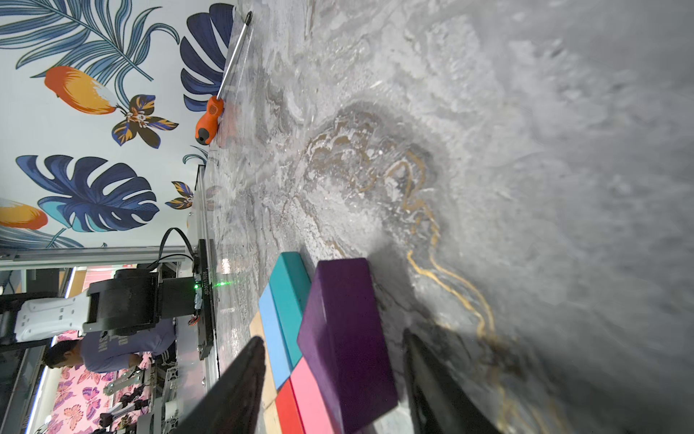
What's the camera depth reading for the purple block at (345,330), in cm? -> Roughly 9.0cm.
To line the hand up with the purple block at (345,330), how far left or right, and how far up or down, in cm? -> That's 0.3cm to the right and 1.1cm up.
